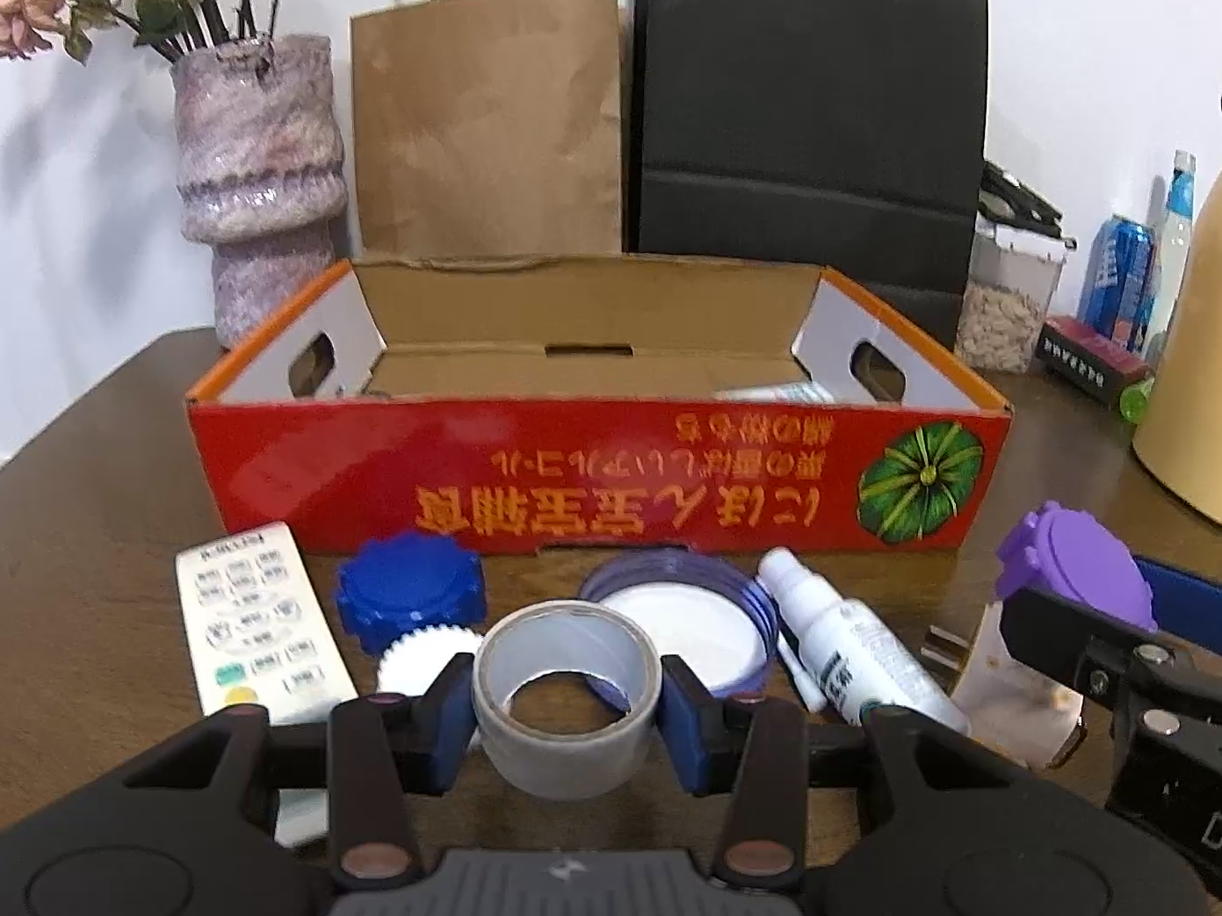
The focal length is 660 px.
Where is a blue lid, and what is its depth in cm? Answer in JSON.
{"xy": [409, 581], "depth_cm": 22.0}
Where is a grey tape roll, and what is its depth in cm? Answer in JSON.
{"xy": [546, 637], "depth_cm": 15.9}
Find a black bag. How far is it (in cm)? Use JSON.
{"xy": [805, 110], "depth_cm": 36.2}
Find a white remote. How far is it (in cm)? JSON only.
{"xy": [254, 621], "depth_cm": 19.5}
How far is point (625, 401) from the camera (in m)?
0.217
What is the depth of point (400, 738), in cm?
9.9
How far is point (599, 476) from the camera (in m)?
0.236
